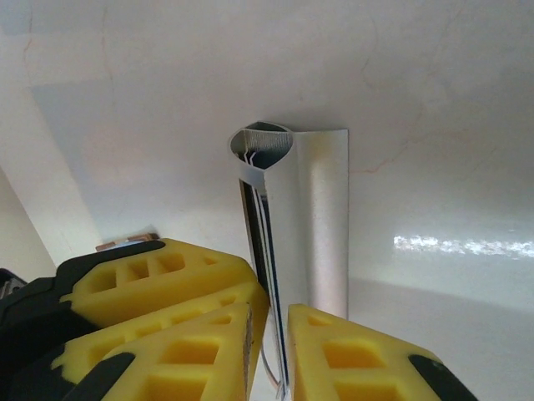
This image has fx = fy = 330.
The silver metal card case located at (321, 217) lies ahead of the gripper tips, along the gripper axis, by 4.7 cm.
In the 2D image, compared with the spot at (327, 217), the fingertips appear lower.
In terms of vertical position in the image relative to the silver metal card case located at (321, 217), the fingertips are further down.
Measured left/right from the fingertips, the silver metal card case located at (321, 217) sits 2.1 cm to the right.
